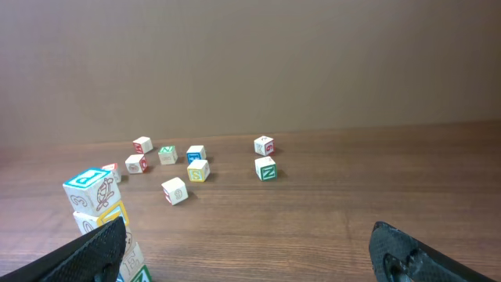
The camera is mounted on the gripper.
### Report the distance the topmost cube at pixel x=263, y=143 lies ahead of the fingertips along the gripper's heading. (in mm)
Around 407 millimeters

### How far away is the yellow-faced cube at pixel x=199, y=171 from the hand's fingertips (mm)?
Around 380 millimeters

### Q: lateral offset of the topmost cube at pixel x=263, y=143 from the end effector's fingertips. (in mm)
Right by 29 millimeters

